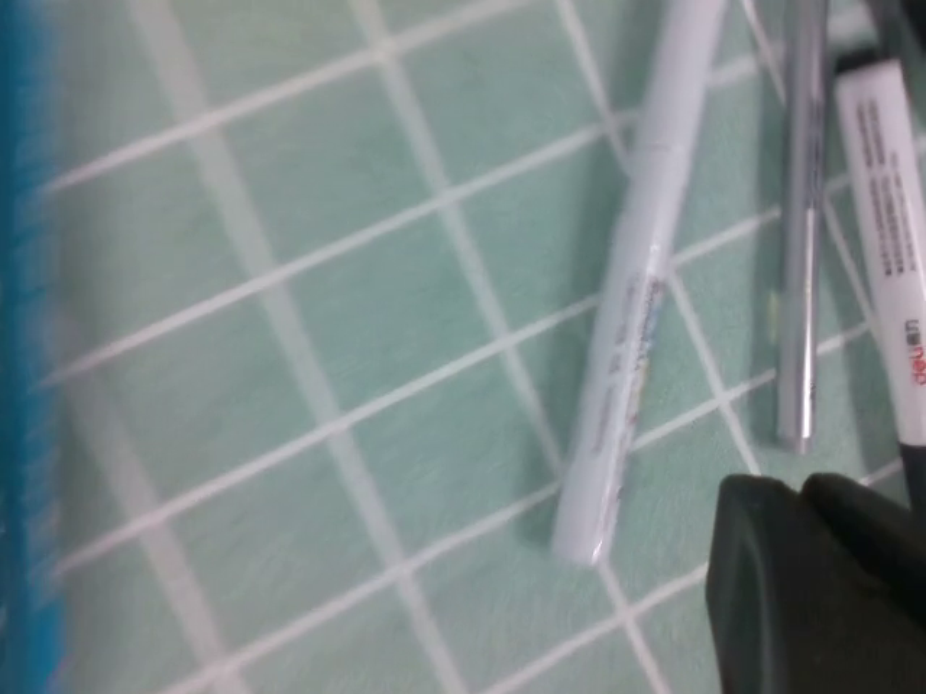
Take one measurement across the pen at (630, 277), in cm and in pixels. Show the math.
Real span ≈ 1.5 cm
Edges: (606, 272), (661, 284)
Span in pixels = sqrt((661 - 606)^2 + (284 - 272)^2) = 56 px
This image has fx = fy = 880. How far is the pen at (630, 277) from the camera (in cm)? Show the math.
Depth = focal length * real span / span in pixels = 880 * 1.5 / 56 = 23.6 cm
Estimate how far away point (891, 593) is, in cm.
9.0
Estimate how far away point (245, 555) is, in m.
0.230
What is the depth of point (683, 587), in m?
0.247
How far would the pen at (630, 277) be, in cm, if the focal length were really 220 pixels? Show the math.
Depth = focal length * real span / span in pixels = 220 * 1.5 / 56 = 5.9 cm
